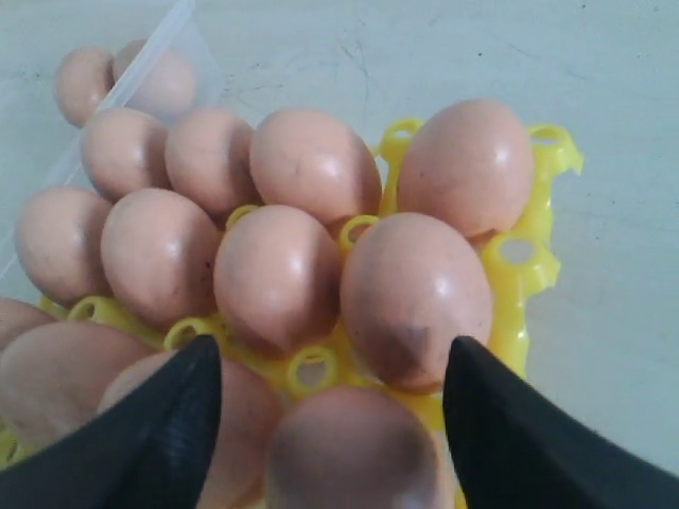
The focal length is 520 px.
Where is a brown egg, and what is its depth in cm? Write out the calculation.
Position in the image: (465, 175)
Endpoints: (411, 141), (531, 189)
Apparent span = √((531 − 411)² + (189 − 141)²) = 129 px
Physical span ≈ 4.0 cm
Distance from the camera = focal length × physical span / apparent span = 520 × 4.0 / 129 = 16.1 cm
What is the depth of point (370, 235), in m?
0.142
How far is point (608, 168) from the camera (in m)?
0.215
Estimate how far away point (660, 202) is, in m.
0.199
